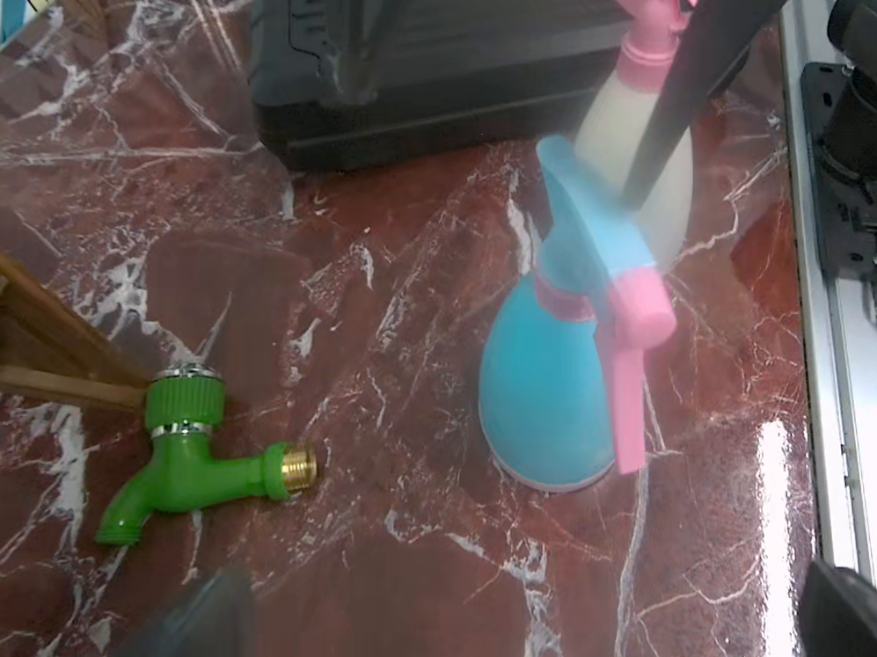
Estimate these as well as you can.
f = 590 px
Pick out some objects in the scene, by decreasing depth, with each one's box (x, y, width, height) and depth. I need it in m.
- green faucet: [97, 364, 221, 181], 0.315 m
- blue spray bottle: [479, 136, 197, 356], 0.248 m

